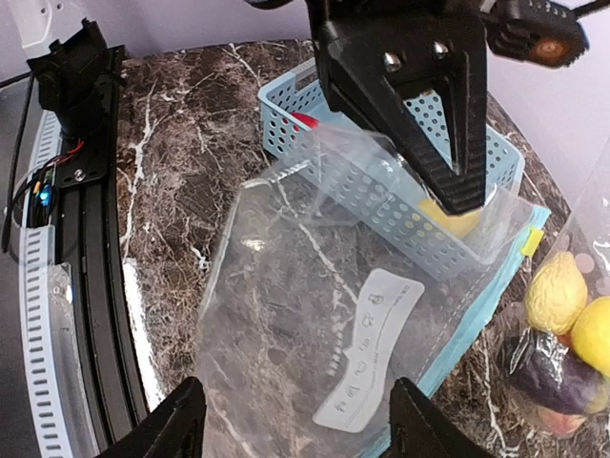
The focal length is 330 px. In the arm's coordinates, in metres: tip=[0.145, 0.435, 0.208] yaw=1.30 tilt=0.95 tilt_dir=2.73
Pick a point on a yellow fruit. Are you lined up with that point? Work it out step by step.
Yellow fruit: pixel (556, 296)
Going straight down, the gripper lands at: (257, 392)
Gap right in the image ≈ 0.273 m
Gap up in the image ≈ 0.059 m
Image right, in the arm's axes = (cos(yaw), sin(yaw)) = (cos(1.30), sin(1.30)) = (0.267, 0.964)
Image up, in the arm's axes = (-sin(yaw), cos(yaw)) = (-0.964, 0.267)
Move = gap right × image right + gap up × image up = 0.273 × (0.267, 0.964) + 0.059 × (-0.964, 0.267) = (0.016, 0.279) m
Goal = tip + move = (0.145, 0.435) + (0.016, 0.279) = (0.161, 0.714) m
Distance to move = √(0.016² + 0.279²) = 0.279 m
Lined up (within 0.02 m)? 0.279 ≥ 0.02, so no
